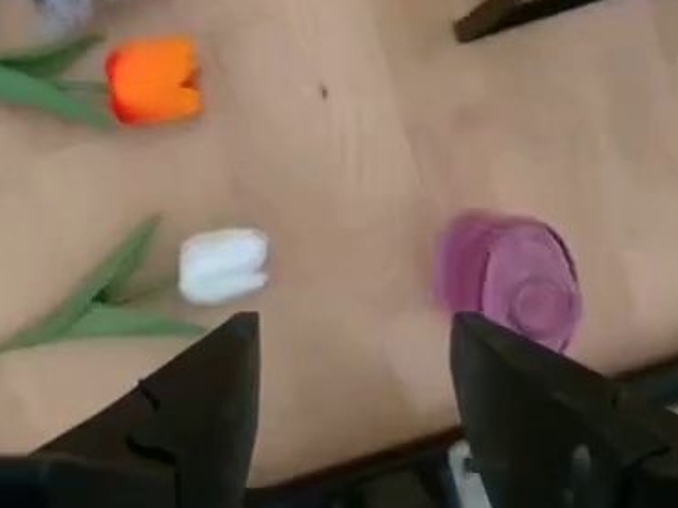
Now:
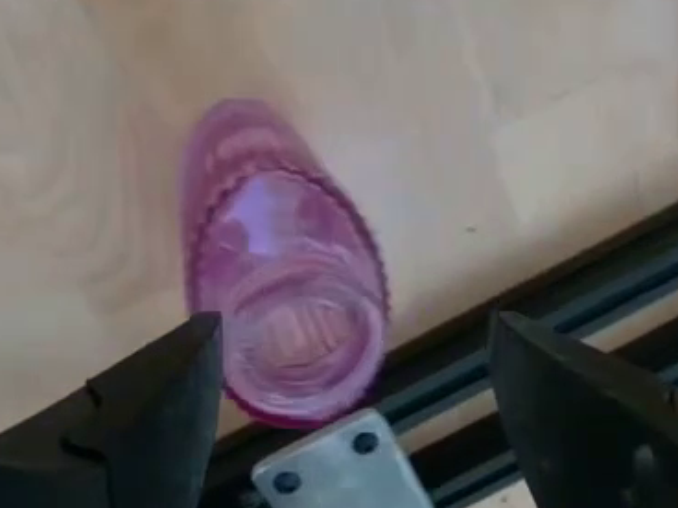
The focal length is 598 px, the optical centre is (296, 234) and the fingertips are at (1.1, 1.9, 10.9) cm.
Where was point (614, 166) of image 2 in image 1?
out of view
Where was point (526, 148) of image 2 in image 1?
[644, 271]
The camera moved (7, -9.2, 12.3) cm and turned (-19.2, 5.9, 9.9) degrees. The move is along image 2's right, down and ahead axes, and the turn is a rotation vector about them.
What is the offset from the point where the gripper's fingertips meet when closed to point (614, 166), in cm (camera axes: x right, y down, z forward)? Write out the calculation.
In image 1: out of view, so can't triangulate
Depth ≈ 21.2 cm
Right of the camera = (x - centre x) * depth / focal length = (614 - 296) * 21.2 / 598 = 11.3 cm
Down from the camera = (y - centre y) * depth / focal length = (166 - 234) * 21.2 / 598 = -2.4 cm
From the fingertips = (right, down, depth) - fingertips = (11.3, -2.4, 21.2) - (1.1, 1.9, 10.9) = (10.2, -4.3, 10.3) cm
Between the fingers? no
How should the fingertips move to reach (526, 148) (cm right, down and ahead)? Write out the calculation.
In image 1: (644, 271)
Lens distortion: small
With the camera's turn undone = (644, 271) rotated by (19.2, -5.9, -9.9) degrees = (565, 14)
Shift in y = 14 - 148 = -134 px
Pixels from centre = 14 - 234 = -220 px
Depth = (focal length * move down - pixels from centre * move ahead) / shift = (598 * (-9.2) - (-220) * 12.3) / (-134) = (-5501.6 - (-2706)) / (-134) = -2795.6 / (-134) = 20.9 cm
Right of the camera = (x - centre x) * depth / focal length = (526 - 296) * 20.9 / 598 = 8.0 cm
Down from the camera = (y - centre y) * depth / focal length = (148 - 234) * 20.9 / 598 = -3.0 cm
From the fingertips = (right, down, depth) - fingertips = (8.0, -3.0, 20.9) - (1.1, 1.9, 10.9) = (6.9, -4.9, 10.0) cm
Between the fingers? no
